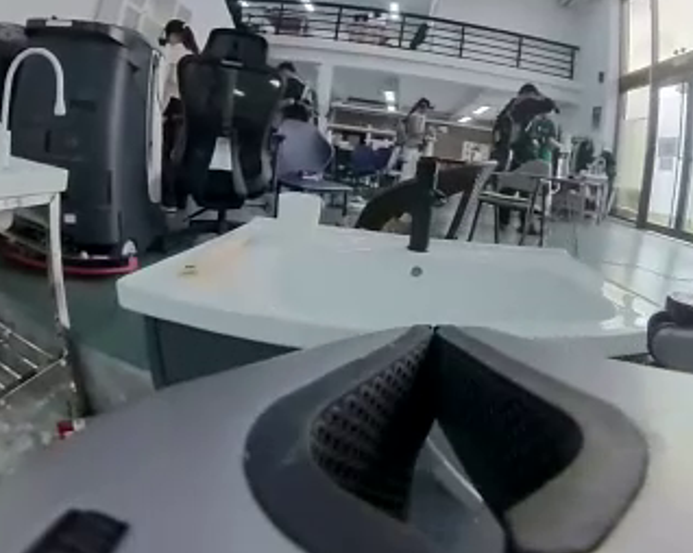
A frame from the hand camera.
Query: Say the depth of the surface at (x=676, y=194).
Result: 3.00 metres.
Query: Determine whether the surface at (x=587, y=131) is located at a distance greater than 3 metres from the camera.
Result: Yes.
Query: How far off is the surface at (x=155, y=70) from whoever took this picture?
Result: 1.35 metres.
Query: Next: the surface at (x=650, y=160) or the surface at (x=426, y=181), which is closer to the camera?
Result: The surface at (x=426, y=181).
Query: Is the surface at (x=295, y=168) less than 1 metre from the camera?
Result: No.
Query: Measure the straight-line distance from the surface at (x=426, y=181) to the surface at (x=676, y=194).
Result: 4.94 metres.
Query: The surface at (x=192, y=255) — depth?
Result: 0.48 metres.
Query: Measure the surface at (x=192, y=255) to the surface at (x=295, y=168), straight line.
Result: 1.76 metres.
